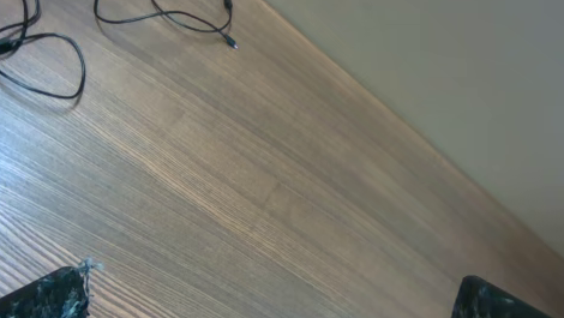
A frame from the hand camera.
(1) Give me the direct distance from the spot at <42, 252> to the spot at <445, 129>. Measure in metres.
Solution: 0.673 m
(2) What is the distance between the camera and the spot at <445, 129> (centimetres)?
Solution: 74.0 cm
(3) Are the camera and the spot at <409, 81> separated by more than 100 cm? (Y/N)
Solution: N
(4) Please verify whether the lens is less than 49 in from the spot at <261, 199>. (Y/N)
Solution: Y
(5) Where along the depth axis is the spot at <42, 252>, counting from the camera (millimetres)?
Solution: 390 mm
